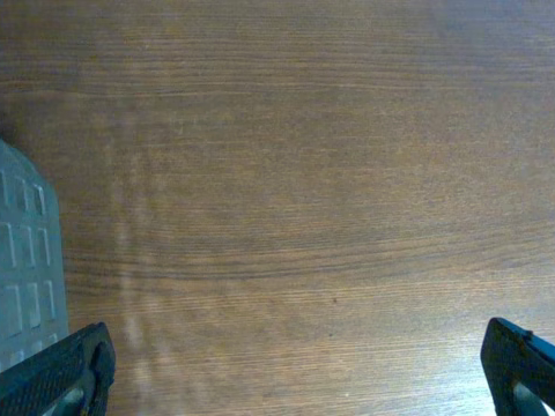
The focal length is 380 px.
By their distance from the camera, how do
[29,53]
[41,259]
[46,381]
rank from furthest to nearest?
[29,53]
[41,259]
[46,381]

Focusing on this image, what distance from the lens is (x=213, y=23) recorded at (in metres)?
0.346

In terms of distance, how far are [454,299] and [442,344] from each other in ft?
0.134

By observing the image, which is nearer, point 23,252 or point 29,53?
point 23,252

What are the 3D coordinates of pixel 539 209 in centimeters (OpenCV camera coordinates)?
(24.5, 0.2, 33.4)

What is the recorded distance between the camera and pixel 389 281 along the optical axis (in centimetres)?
32.3

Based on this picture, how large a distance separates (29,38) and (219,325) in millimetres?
299

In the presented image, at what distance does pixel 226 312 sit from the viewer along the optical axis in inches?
12.48

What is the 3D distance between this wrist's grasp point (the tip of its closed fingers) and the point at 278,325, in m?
0.231

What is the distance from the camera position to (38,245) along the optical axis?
282 mm

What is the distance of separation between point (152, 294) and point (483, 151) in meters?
0.322

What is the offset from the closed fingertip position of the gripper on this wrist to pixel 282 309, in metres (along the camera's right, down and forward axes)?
(0.000, 0.052, 0.223)

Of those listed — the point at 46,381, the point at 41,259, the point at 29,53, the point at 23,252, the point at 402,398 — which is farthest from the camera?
the point at 29,53

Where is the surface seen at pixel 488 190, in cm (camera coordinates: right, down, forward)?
(19.6, -1.7, 33.5)

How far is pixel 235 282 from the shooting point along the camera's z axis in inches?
12.60

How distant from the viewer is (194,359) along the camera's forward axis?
1.023 feet

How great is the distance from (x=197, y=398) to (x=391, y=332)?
17.1 centimetres

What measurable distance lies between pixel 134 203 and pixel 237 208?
0.284 ft

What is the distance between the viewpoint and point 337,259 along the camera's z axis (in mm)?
324

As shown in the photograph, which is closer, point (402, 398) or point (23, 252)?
point (23, 252)

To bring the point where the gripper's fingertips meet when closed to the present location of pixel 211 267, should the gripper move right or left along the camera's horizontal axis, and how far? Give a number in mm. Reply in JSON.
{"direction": "left", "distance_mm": 61}

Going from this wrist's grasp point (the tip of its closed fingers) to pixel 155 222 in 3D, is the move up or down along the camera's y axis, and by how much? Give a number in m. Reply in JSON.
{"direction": "up", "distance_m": 0.022}

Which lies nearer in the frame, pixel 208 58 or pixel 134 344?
pixel 134 344

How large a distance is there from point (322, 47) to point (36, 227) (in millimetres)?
278

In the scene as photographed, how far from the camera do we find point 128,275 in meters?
0.319

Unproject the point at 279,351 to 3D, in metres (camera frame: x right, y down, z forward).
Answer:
(0.002, 0.121, 0.314)

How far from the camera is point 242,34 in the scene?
34.6 cm
